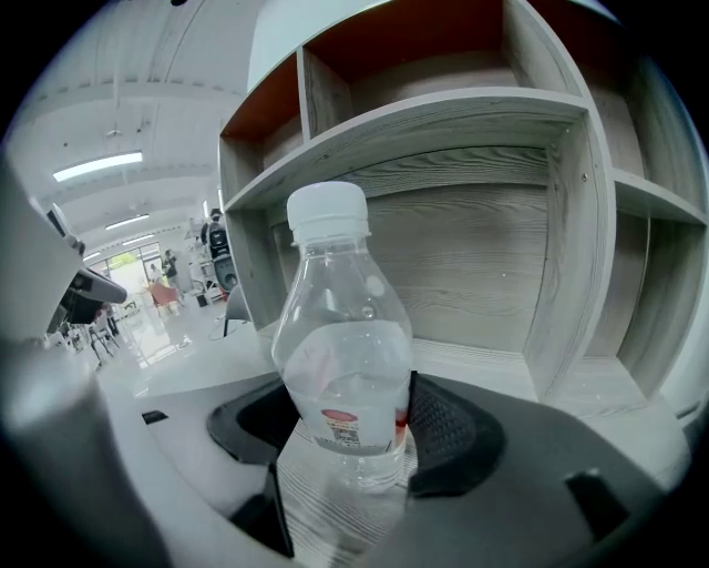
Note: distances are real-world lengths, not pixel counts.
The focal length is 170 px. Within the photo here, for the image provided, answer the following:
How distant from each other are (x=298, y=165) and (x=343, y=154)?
0.07 metres

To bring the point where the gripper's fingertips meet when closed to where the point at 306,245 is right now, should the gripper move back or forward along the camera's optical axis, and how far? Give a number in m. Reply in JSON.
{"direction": "back", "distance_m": 0.046}

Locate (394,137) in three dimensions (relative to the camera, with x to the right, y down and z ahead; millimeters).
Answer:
(48, -187, 162)

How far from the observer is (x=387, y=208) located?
0.28 m

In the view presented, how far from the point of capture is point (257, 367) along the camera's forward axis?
0.944 ft

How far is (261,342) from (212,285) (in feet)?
12.97

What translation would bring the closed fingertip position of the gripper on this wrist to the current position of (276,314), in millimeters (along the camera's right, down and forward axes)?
(-256, 32, 411)

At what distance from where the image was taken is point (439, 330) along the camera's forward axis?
0.30m

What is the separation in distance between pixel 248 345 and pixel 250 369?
10.3 cm

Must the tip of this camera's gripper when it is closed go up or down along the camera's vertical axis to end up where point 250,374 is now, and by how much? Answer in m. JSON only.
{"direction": "down", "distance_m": 0.111}

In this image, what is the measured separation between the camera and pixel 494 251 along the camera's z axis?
0.698 ft

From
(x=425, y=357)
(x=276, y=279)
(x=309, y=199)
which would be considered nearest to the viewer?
(x=309, y=199)

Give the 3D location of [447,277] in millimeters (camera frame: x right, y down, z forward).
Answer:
(157, -19, 267)

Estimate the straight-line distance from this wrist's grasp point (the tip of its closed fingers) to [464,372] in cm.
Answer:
23.0

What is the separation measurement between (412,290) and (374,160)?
23.6cm

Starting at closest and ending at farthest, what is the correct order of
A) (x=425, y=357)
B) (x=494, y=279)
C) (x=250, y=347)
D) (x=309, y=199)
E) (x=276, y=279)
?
(x=309, y=199)
(x=494, y=279)
(x=425, y=357)
(x=250, y=347)
(x=276, y=279)

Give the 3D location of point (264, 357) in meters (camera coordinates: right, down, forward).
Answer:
(-0.197, 0.148, 0.317)

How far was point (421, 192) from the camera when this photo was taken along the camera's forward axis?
0.786 feet

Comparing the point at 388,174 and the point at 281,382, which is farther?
the point at 388,174

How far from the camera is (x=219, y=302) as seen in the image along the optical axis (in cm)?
304.1

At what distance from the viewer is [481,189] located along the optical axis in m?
0.19

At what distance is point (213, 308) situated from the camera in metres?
2.73

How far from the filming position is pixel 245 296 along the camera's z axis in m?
0.42

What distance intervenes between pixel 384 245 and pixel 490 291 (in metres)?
0.20

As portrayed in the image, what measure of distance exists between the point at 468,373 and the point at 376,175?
0.36 meters

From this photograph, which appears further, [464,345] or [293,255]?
[293,255]
